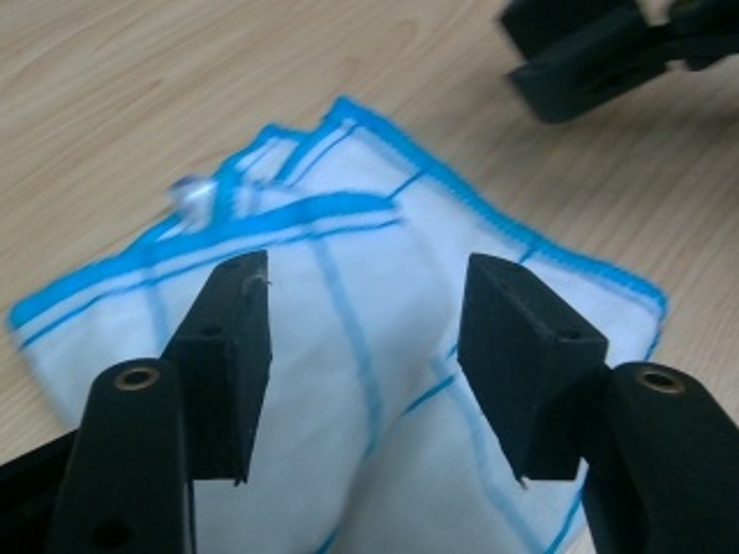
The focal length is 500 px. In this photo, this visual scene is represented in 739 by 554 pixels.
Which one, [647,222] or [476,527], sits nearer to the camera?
[476,527]

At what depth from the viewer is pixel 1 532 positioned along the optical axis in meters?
0.05

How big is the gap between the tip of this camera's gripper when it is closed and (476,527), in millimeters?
63

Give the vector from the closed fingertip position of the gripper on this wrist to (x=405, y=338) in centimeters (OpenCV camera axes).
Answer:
(1.0, 0.7, 0.8)

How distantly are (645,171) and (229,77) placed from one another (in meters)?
0.19

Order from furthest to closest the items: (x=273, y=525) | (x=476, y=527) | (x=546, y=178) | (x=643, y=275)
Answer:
(x=546, y=178) > (x=643, y=275) > (x=476, y=527) > (x=273, y=525)

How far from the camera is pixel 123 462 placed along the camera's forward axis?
0.05 metres

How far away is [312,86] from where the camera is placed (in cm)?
23.3

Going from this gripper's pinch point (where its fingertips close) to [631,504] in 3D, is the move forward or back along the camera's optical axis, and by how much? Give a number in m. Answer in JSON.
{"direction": "back", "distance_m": 0.052}

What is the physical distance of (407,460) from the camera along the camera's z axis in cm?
10.8

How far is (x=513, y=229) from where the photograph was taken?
7.46 inches

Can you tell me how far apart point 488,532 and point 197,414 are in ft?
0.30

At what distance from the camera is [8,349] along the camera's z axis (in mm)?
158

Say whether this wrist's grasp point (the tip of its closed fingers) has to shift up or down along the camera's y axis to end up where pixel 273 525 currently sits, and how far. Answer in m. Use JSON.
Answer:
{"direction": "down", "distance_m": 0.041}

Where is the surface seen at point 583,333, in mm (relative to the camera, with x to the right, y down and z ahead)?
(29, 8, 71)

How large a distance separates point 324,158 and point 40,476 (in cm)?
14.9

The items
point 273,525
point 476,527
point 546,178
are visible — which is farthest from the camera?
point 546,178

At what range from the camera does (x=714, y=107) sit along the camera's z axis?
9.08 inches

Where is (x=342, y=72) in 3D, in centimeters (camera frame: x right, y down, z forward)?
(-1.3, -9.8, 23.9)

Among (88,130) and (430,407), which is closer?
(430,407)

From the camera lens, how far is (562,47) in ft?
0.51

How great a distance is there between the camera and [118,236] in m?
0.18

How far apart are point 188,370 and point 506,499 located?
0.10 metres

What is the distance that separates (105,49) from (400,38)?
0.15 m

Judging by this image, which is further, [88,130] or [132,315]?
[88,130]

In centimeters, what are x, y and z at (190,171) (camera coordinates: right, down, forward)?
(-7.5, -4.4, 20.3)
